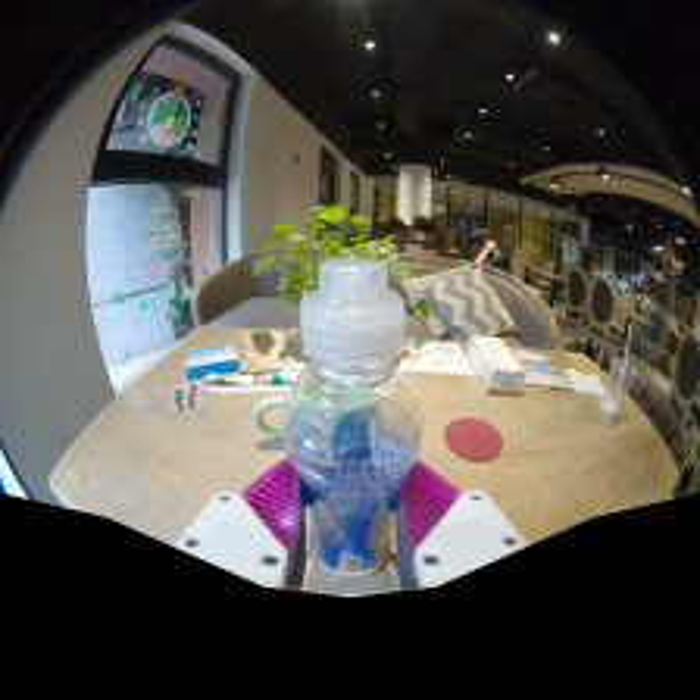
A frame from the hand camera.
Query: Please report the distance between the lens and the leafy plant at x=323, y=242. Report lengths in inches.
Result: ~20.2 inches.
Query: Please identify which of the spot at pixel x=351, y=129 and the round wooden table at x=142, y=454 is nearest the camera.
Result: The round wooden table at x=142, y=454.
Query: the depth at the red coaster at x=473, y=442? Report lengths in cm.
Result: ~33.8 centimeters.
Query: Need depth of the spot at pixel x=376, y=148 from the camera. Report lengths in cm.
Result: ~407.6 centimeters.
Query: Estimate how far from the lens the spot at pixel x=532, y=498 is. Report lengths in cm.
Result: ~23.4 centimeters.
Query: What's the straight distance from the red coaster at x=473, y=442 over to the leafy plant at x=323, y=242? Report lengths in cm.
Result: ~44.5 centimeters.
